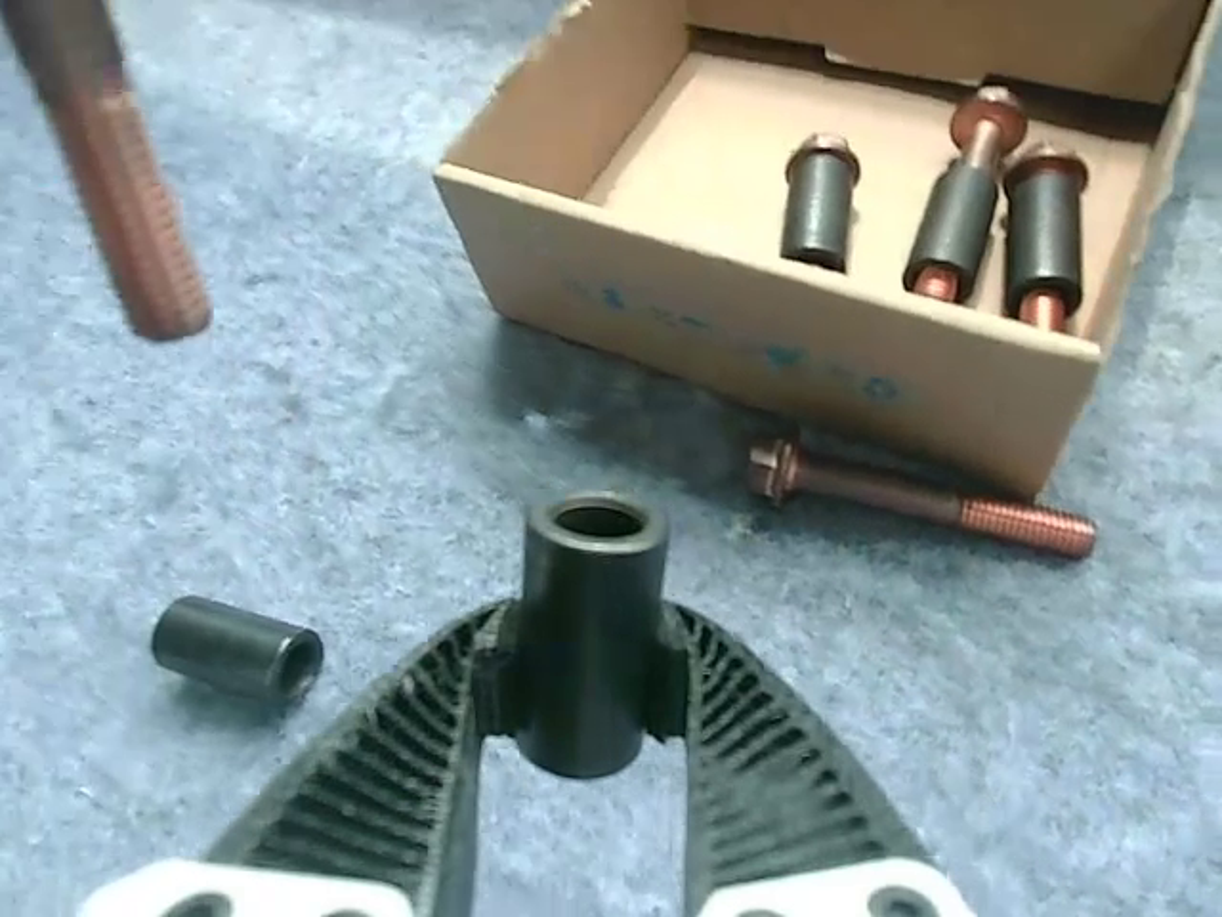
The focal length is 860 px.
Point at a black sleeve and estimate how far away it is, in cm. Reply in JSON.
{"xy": [596, 575], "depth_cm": 10.3}
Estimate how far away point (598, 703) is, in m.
0.109
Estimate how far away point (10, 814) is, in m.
0.195
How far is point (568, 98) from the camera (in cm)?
24.6
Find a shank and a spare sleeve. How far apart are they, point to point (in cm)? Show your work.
Shank: at (125, 191), depth ≈ 9.1 cm
Spare sleeve: at (239, 648), depth ≈ 19.1 cm
Offset in the image plane ≈ 7.7 cm
Depth offset = 19.1 - 9.1 = 10.0 cm
Straight-line distance = sqrt(offset in the image plane^2 + depth offset^2) = sqrt(7.7^2 + 10.0^2) = 12.6 cm
